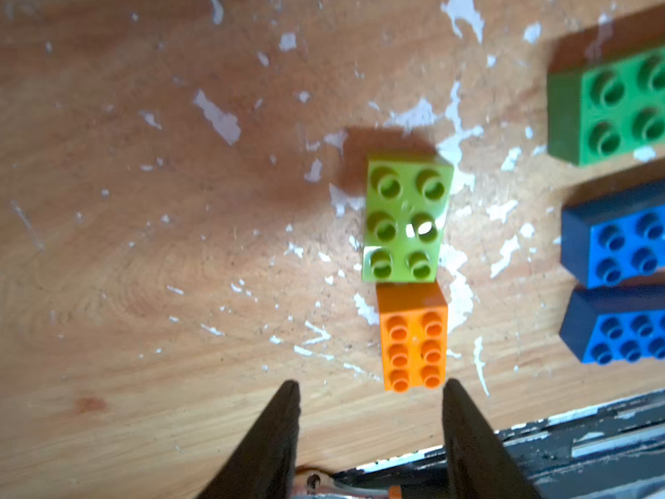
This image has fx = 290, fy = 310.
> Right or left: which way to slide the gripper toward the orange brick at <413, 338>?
Right
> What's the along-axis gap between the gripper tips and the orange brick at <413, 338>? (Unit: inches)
About 1.5 in
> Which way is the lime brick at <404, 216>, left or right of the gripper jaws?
Right
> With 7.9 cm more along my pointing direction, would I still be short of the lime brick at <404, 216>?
No
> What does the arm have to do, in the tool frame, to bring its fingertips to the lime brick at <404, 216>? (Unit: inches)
0.5 in right; 1.7 in up; 1.5 in forward
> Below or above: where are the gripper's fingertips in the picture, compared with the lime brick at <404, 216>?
Below
